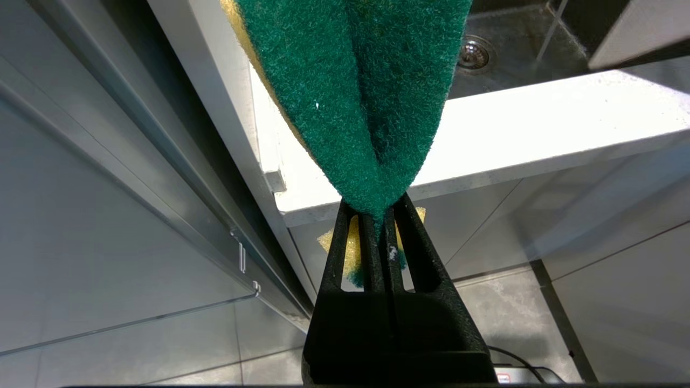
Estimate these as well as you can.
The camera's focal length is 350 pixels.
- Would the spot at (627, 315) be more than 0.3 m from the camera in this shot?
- yes
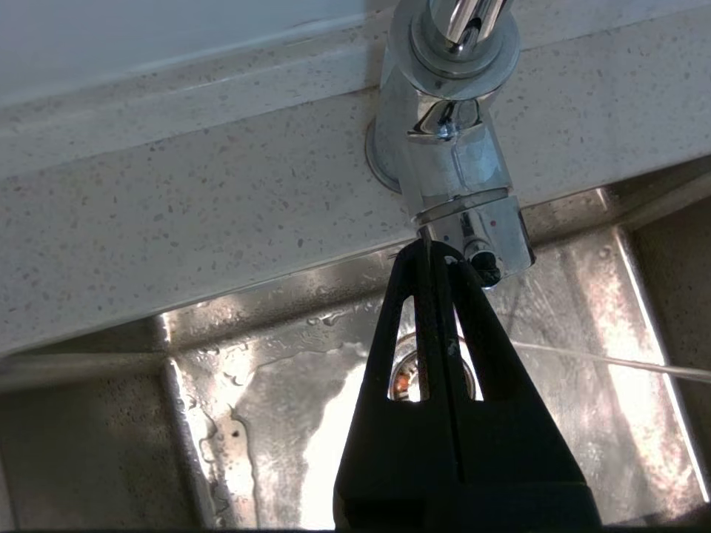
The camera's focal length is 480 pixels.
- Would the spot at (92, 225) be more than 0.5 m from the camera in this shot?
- no
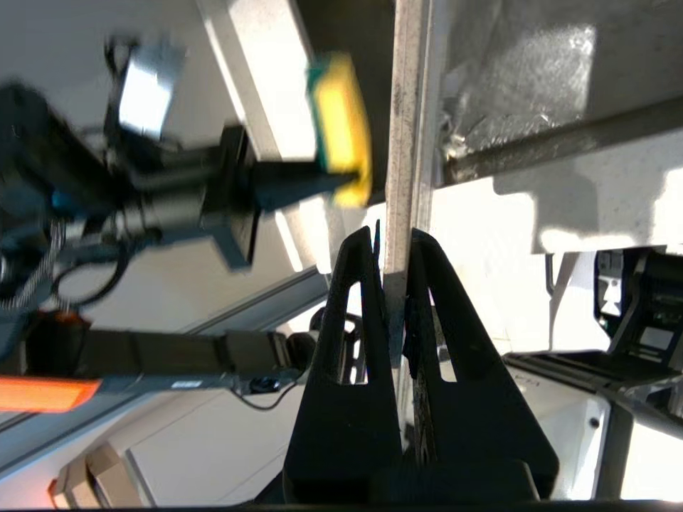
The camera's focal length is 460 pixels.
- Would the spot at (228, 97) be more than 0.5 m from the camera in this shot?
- yes
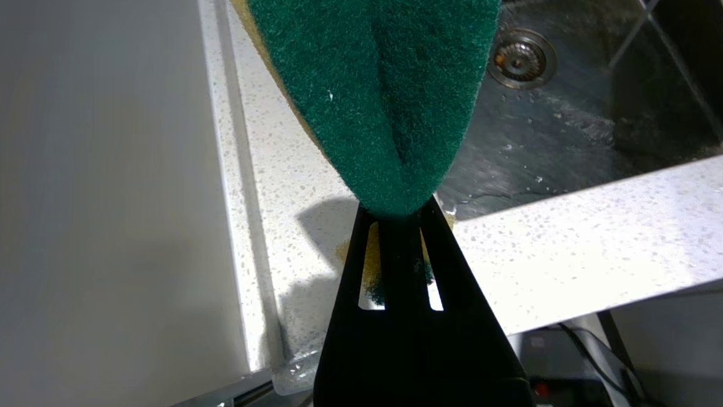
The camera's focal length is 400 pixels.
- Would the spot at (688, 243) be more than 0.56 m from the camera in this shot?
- no
